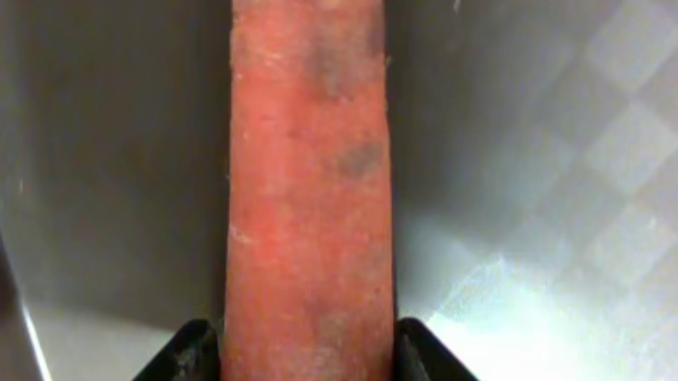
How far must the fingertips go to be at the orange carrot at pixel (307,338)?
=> approximately 18mm
